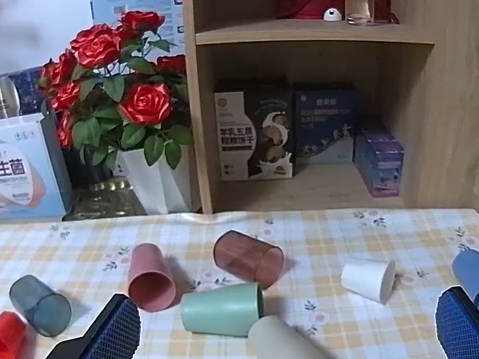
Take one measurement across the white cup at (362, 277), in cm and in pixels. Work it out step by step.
Real size ≈ 7.7 cm
Opposite edges: (341, 274), (392, 283)
Size in the image = √((392 − 341)² + (283 − 274)²) = 52 px
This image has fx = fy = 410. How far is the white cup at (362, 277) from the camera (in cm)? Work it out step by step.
Depth = focal length × real size ÷ size in the image = 410 × 7.7 ÷ 52 = 60.7 cm
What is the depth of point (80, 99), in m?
0.586
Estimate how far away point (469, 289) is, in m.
0.546
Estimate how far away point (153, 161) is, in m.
0.656
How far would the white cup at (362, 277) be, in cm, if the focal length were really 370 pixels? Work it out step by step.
Depth = focal length × real size ÷ size in the image = 370 × 7.7 ÷ 52 = 54.8 cm
